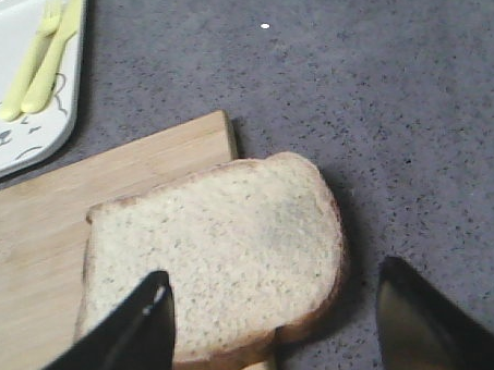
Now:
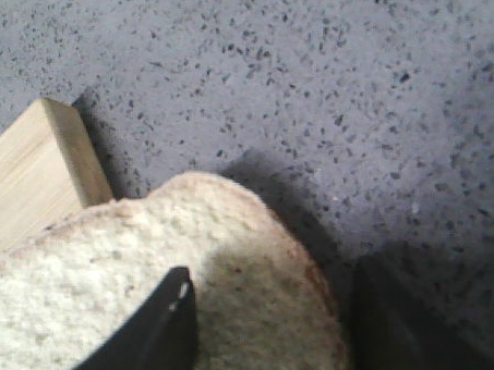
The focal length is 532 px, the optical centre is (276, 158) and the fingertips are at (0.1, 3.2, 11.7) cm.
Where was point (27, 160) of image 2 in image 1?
[206, 136]
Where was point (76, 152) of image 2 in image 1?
[231, 142]
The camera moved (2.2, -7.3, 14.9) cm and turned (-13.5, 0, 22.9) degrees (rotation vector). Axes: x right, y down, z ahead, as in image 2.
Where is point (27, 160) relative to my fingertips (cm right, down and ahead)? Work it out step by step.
In image 1: (206, 136)
Lens distortion: small
With the camera's turn undone = (206, 136) rotated by (13.5, 0, -22.9) degrees = (175, 41)
Parallax in x = 175 − 27 = 148 px
Pixels from centre = 175 − 276 = -101 px
Depth = (focal length × move right − pixels from centre × move ahead) / parallax = (532 × 2.2 − (-101) × 14.9) / 148 = (1170.4 − (-1504.9)) / 148 = 2675.3 / 148 = 18.1 cm
Right of the camera = (x − centre x) × depth / focal length = (27 − 276) × 18.1 / 532 = -8.5 cm
Down from the camera = (y − centre y) × depth / focal length = (160 − 158) × 18.1 / 532 = 0.1 cm
Offset = (right, down, depth) − fingertips = (-8.5, 0.1, 18.1) − (0.1, 3.2, 11.7) = (-8.6, -3.1, 6.4) cm
Is that point where the fingertips would close? no
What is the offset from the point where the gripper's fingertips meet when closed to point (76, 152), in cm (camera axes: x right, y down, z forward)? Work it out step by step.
In image 1: (231, 142)
Lens distortion: small
With the camera's turn undone = (231, 142) rotated by (13.5, 0, -22.9) degrees = (202, 36)
Parallax in x = 202 − 76 = 126 px
Pixels from centre = 202 − 276 = -74 px
Depth = (focal length × move right − pixels from centre × move ahead) / parallax = (532 × 2.2 − (-74) × 14.9) / 126 = (1170.4 − (-1102.6)) / 126 = 2273 / 126 = 18.0 cm
Right of the camera = (x − centre x) × depth / focal length = (76 − 276) × 18.0 / 532 = -6.8 cm
Down from the camera = (y − centre y) × depth / focal length = (152 − 158) × 18.0 / 532 = -0.2 cm
Offset = (right, down, depth) − fingertips = (-6.8, -0.2, 18.0) − (0.1, 3.2, 11.7) = (-6.9, -3.4, 6.3) cm
Is that point where the fingertips would close? no
